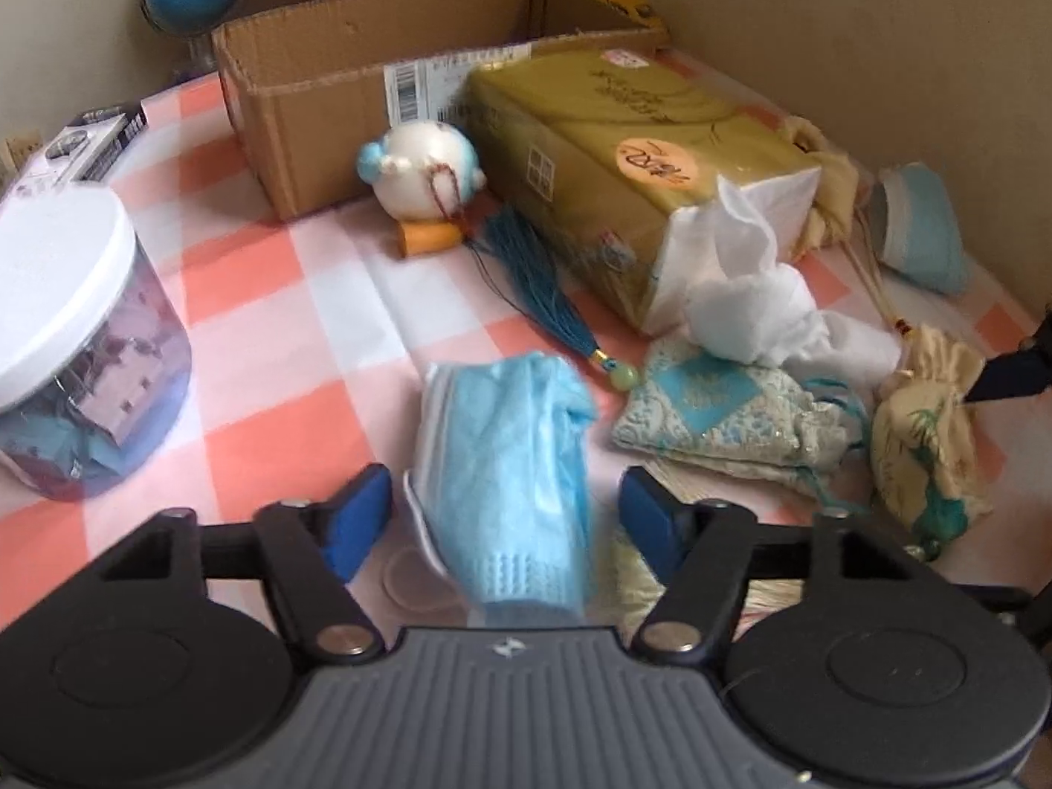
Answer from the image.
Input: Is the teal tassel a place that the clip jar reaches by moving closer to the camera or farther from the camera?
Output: Farther.
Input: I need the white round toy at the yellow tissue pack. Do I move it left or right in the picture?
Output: Right.
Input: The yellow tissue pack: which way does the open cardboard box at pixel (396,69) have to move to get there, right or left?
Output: Right.
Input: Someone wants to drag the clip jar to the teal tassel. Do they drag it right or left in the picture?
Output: Right.
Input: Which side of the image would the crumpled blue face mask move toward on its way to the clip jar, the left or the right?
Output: Left.
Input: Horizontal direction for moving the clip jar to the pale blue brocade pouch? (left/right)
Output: Right.
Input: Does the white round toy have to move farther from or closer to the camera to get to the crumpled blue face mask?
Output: Closer.
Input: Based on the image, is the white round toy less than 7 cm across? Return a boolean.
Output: True
